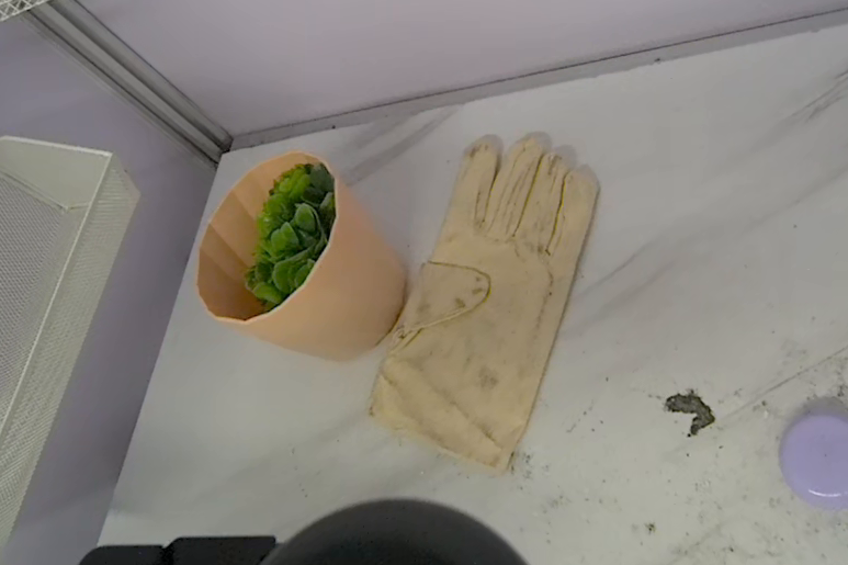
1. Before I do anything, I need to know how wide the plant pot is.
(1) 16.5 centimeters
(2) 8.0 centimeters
1
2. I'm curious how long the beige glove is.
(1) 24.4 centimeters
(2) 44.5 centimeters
1
